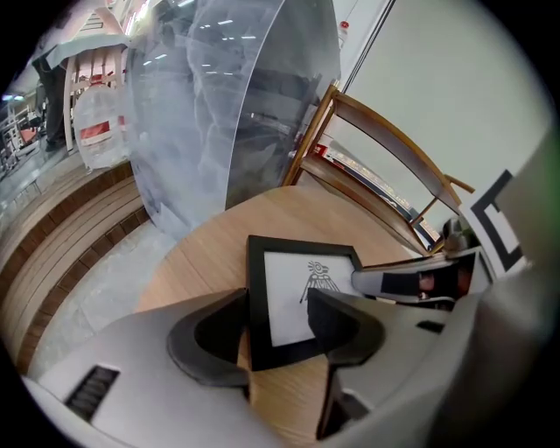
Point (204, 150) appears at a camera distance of 6 inches.
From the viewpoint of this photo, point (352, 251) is 7 inches away.
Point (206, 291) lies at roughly 4 inches from the camera.
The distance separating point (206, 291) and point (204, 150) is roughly 7 inches.
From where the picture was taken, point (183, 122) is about 6 inches away.
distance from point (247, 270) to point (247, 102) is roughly 7 inches
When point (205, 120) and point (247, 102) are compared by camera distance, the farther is point (205, 120).
